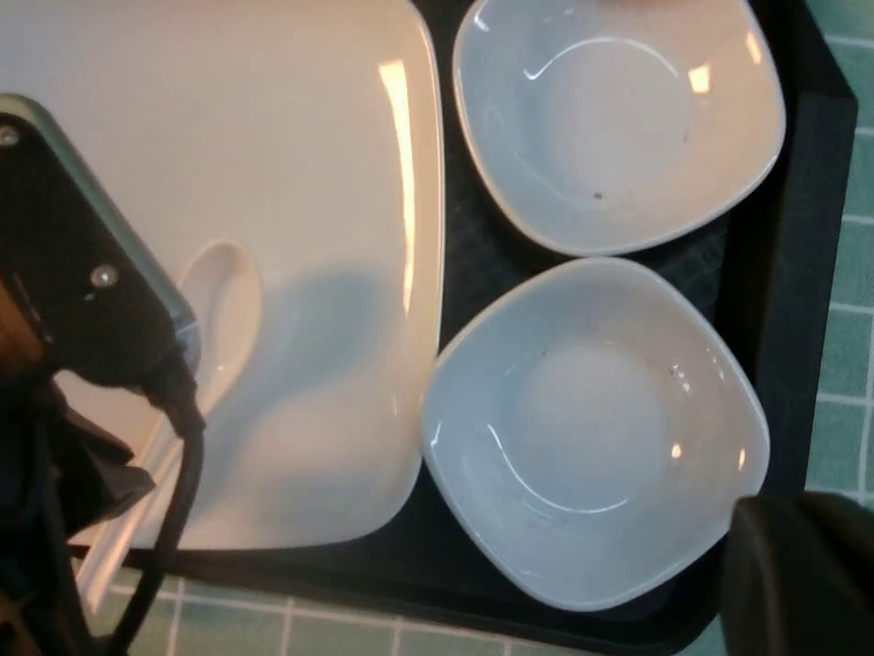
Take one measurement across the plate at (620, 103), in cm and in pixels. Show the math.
True size ≈ 13.1 cm
Edges: (462, 128), (784, 128)
Apparent size = 784 - 462 = 322 px
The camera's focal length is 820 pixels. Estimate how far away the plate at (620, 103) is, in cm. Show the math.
Depth = focal length × true size / apparent size = 820 × 13.1 / 322 = 33.4 cm
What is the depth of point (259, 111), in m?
0.366
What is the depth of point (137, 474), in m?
0.306
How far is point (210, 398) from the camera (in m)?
0.356
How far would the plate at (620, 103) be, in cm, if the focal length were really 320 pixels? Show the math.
Depth = focal length × true size / apparent size = 320 × 13.1 / 322 = 13.0 cm
